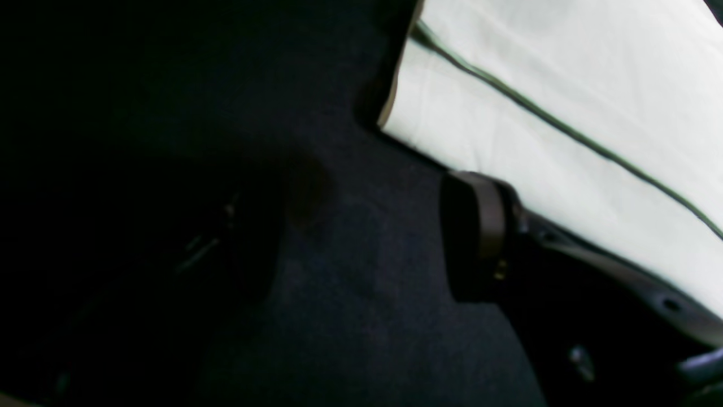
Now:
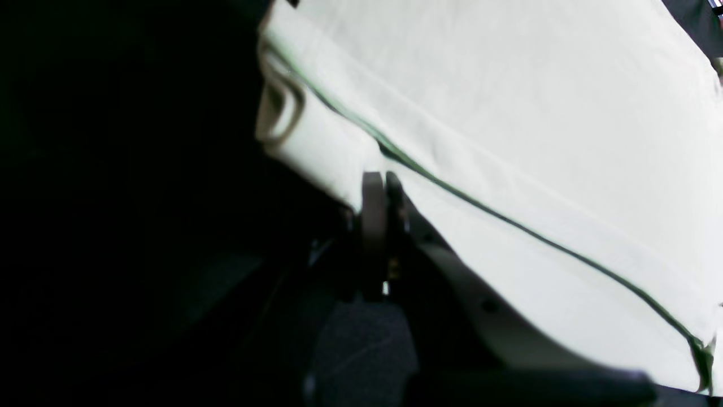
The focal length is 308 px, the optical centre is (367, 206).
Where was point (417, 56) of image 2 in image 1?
[466, 160]
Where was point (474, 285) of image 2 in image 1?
on the gripper
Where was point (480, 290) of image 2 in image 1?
on the gripper
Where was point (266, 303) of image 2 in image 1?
on the gripper
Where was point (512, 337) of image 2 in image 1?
on the gripper
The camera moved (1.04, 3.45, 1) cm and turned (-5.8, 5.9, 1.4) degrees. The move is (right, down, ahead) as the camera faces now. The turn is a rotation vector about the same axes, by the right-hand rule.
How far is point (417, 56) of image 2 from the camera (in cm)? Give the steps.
Match in image 1: (466, 160)
Lens distortion: small
With the camera's turn undone = (466, 160) rotated by (5.8, -5.9, -1.4) degrees = (432, 127)
Shift in y = 127 − 56 = 71 px
Pixels from centre = 127 − 206 = -79 px
Depth = (focal length × move down − pixels from centre × move ahead) ÷ shift = (308 × 3.45 − (-79) × 1) ÷ 71 = (1062.6 − (-79)) ÷ 71 = 1141.6 ÷ 71 = 16.1 cm
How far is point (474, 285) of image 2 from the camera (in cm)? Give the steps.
Match in image 1: it moves with the camera, so can't triangulate
Depth by eye ≈ 6.8 cm
